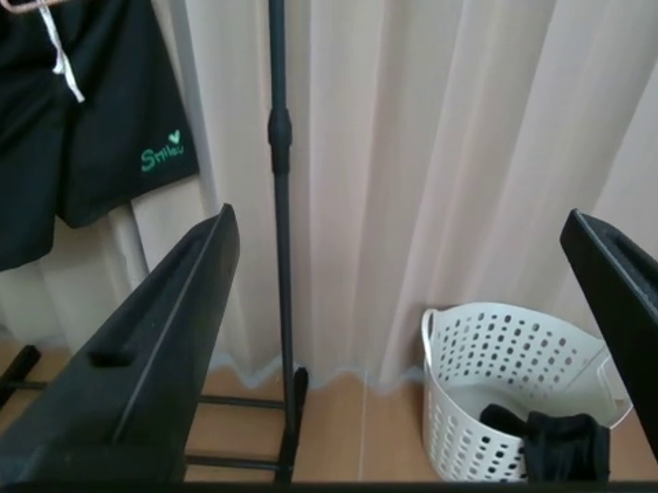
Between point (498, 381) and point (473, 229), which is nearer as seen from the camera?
point (473, 229)

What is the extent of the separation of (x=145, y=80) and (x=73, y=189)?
0.22 meters

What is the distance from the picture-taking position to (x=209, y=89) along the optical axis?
0.79 meters

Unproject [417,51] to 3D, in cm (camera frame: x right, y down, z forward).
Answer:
(15.0, -32.9, 73.6)

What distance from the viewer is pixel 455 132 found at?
0.81 metres

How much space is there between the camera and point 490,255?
97.9 centimetres

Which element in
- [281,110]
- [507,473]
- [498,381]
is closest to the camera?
[281,110]

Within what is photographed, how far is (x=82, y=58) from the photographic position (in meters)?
0.67

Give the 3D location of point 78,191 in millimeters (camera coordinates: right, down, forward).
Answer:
(-416, -93, 774)

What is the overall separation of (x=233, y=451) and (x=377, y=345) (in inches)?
17.48

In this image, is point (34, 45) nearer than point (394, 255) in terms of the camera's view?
Yes

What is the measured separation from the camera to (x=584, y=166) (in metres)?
0.81

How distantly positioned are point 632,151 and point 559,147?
0.435ft

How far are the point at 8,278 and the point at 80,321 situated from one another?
19.9 centimetres

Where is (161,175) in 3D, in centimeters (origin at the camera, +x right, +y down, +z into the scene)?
(-31.7, -13.4, 87.0)

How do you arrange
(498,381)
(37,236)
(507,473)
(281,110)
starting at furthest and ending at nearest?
1. (498,381)
2. (507,473)
3. (37,236)
4. (281,110)

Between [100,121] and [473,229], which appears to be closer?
[100,121]

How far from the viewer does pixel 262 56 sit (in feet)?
2.58

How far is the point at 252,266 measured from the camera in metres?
1.06

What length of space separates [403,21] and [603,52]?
0.33m

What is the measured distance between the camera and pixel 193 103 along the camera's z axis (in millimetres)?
816

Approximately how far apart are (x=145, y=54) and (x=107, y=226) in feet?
1.49

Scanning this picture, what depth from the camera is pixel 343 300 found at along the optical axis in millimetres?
1152
